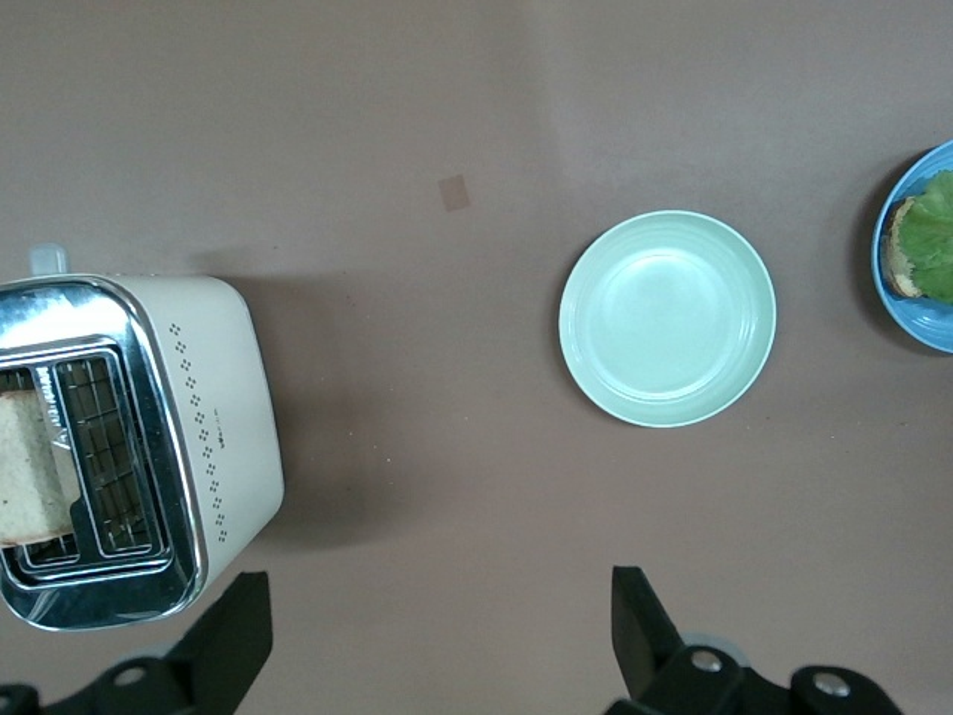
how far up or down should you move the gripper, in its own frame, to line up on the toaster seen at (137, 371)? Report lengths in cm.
3.8 centimetres up.
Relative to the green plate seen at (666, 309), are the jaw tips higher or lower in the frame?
Lower.
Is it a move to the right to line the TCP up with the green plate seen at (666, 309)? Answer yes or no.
Yes.
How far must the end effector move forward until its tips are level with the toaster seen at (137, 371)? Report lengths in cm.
21.9 centimetres.
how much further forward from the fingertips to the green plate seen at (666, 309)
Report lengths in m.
0.388 metres.
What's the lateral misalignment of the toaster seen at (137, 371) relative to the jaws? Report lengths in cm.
21.8 centimetres left.
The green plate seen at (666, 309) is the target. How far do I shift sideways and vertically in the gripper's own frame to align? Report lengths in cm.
18.4 centimetres right and 8.0 centimetres up.
